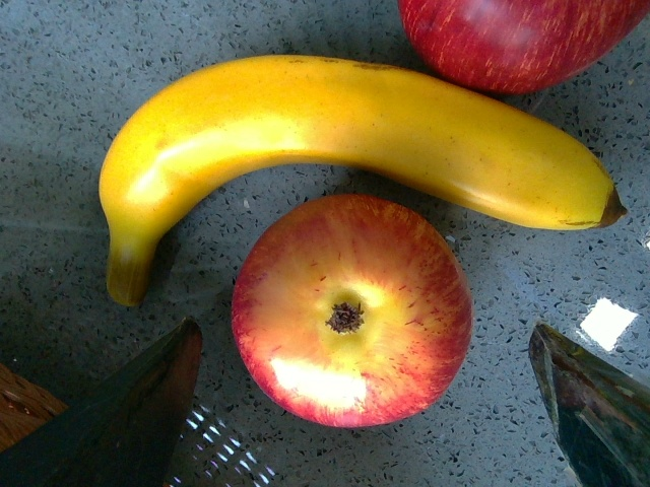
Trimming the image from the top edge downward, which of the apple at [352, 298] or the table banana stays visible longer?
=> the apple
To push the table banana toward the apple, should I put my hand on the left or right side of the table banana, as seen from the camera?
=> left
Taking horizontal pixel position as a number rising toward the right, does the apple score lower than the table banana?
=> no
Measuring distance in pixels from the image's bottom edge, which of the table banana or the apple is farther?
=> the table banana
